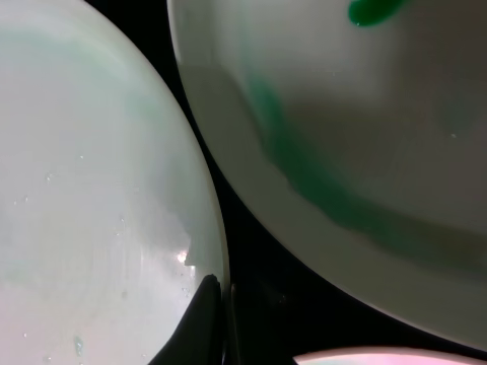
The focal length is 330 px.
### Could you estimate how far the black tray located at (x=303, y=314) is from the fingertips of the gripper?
3.1 centimeters

